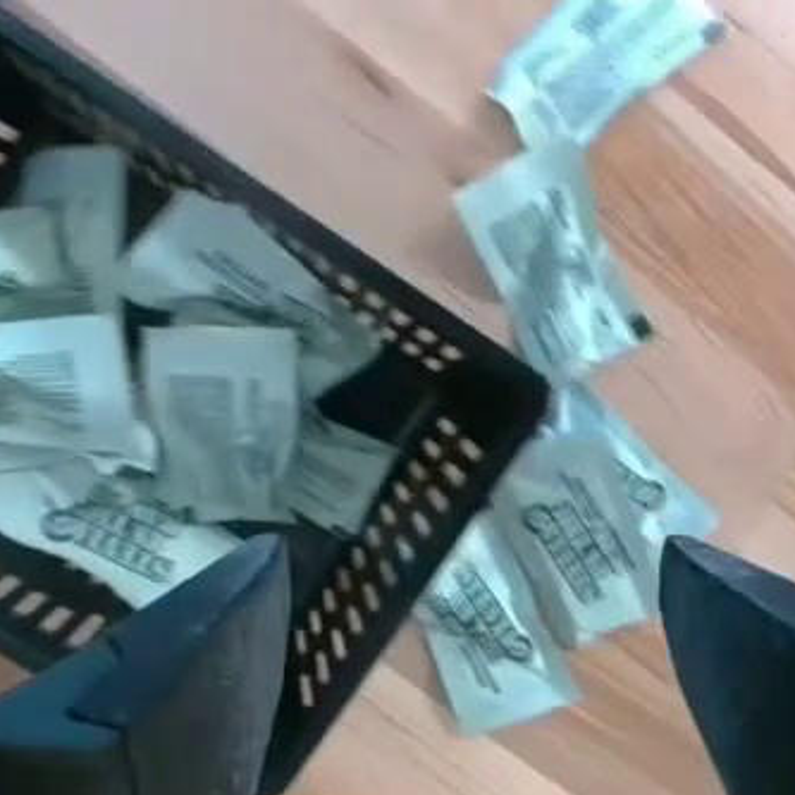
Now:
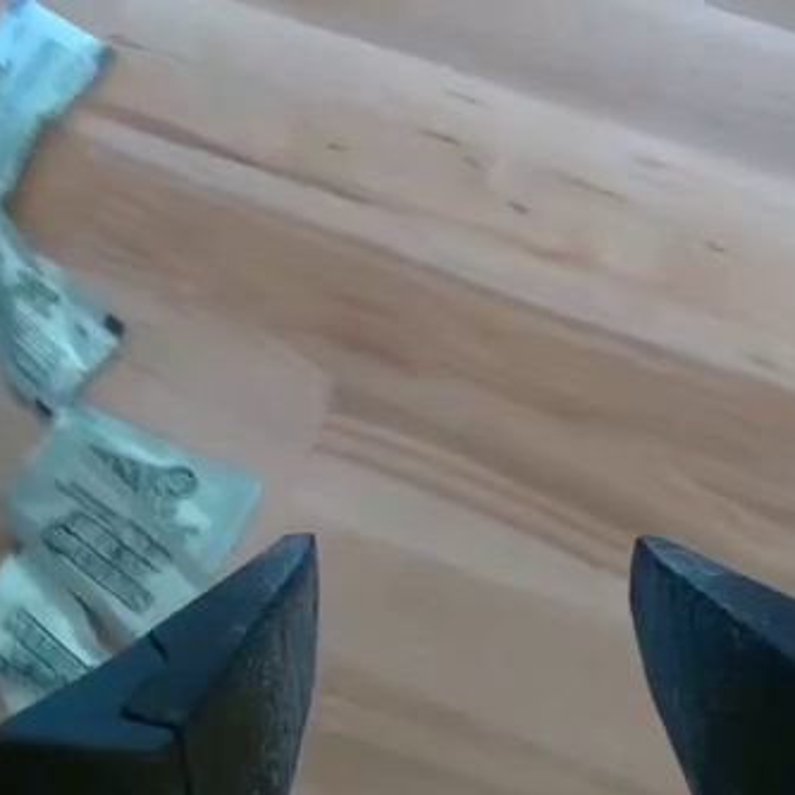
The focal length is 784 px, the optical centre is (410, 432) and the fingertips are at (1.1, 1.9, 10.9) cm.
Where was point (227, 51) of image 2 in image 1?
out of view
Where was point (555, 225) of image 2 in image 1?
out of view
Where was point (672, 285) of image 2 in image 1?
out of view
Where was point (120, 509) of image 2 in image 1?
[608, 513]
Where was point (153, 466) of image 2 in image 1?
[638, 477]
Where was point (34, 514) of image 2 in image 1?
[522, 489]
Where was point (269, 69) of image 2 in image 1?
out of view
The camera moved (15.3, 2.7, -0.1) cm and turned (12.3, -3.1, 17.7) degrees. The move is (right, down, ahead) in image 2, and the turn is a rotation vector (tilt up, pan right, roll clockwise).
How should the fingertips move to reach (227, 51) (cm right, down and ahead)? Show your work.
In image 1: out of view, so can't triangulate
Estimated depth ≈ 22.8 cm
Right of the camera = (x − centre x) × depth / focal length = (227 − 410) × 22.8 / 784 = -5.3 cm
Down from the camera = (y − centre y) × depth / focal length = (51 − 432) × 22.8 / 784 = -11.1 cm
From the fingertips = (right, down, depth) − fingertips = (-5.3, -11.1, 22.8) − (1.1, 1.9, 10.9) = (-6.4, -13.0, 11.9) cm
Between the fingers? no
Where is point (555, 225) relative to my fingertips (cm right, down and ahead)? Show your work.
In image 1: out of view, so can't triangulate
Estimated depth ≈ 22.3 cm
Right of the camera = (x − centre x) × depth / focal length = (555 − 410) × 22.3 / 784 = 4.1 cm
Down from the camera = (y − centre y) × depth / focal length = (225 − 432) × 22.3 / 784 = -5.9 cm
From the fingertips = (right, down, depth) − fingertips = (4.1, -5.9, 22.3) − (1.1, 1.9, 10.9) = (3.0, -7.8, 11.4) cm
Between the fingers? no
